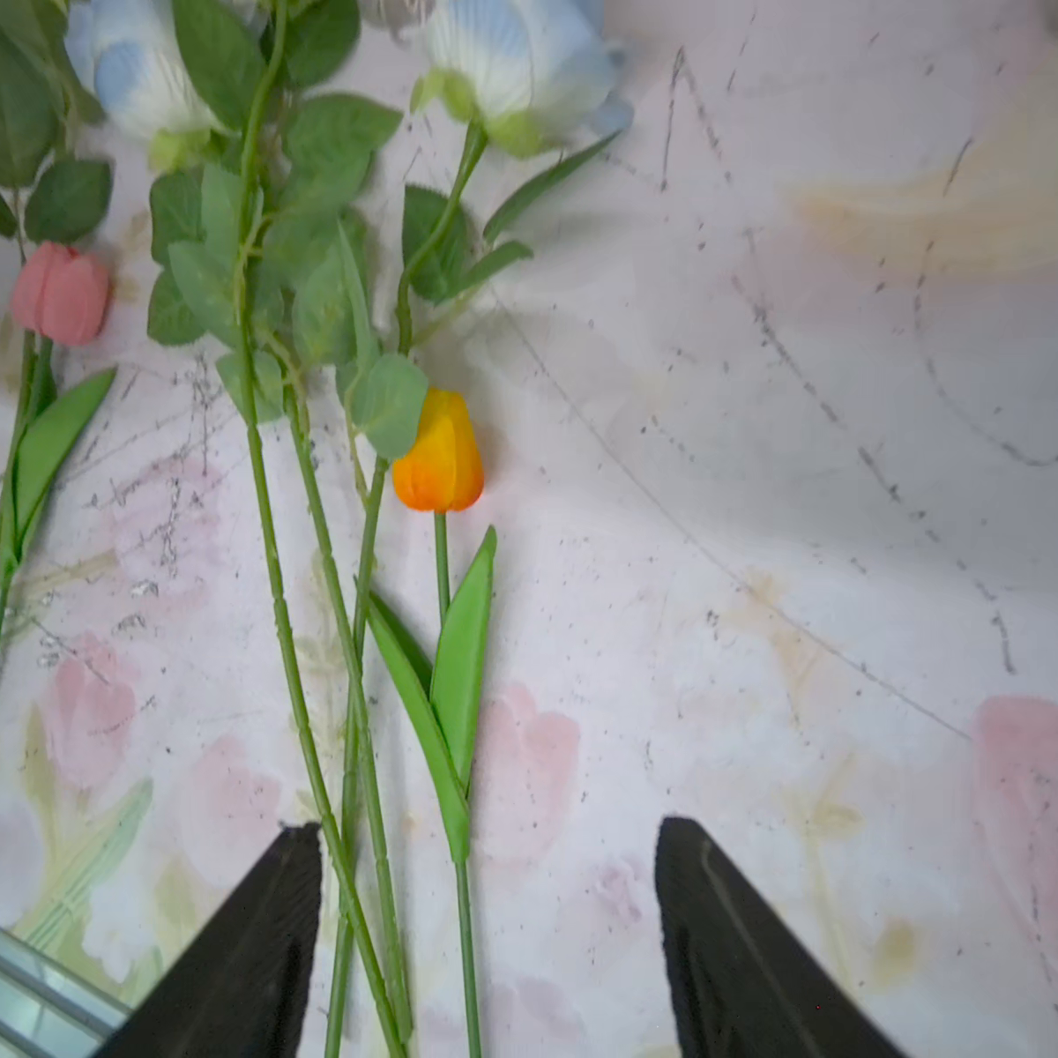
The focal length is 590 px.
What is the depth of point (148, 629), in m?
0.29
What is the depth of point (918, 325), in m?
0.20
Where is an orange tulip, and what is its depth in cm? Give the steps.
Pixel: (437, 455)
Edge pixels: (421, 512), (468, 414)
Size in the image = √((468 − 421)² + (512 − 414)²) = 109 px
Physical size ≈ 3.9 cm
Depth = focal length × physical size ÷ size in the image = 590 × 3.9 ÷ 109 = 21.1 cm
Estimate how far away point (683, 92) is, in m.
0.23
